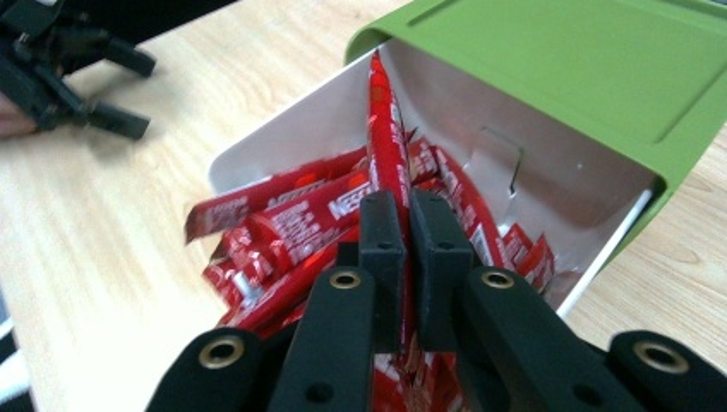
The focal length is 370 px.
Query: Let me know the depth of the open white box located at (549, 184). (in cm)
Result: 19.6
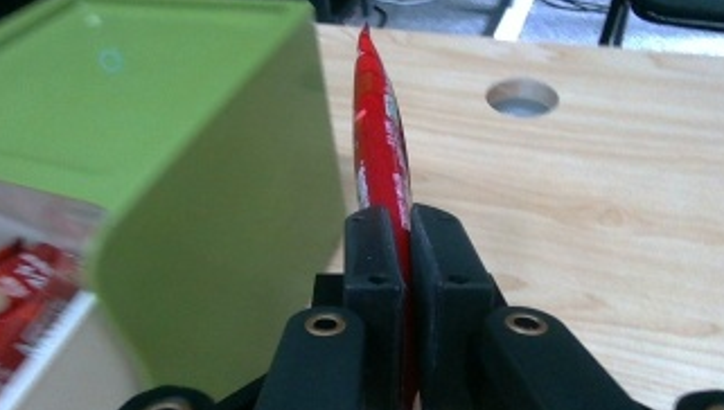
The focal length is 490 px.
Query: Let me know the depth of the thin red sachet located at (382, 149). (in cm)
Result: 12.4
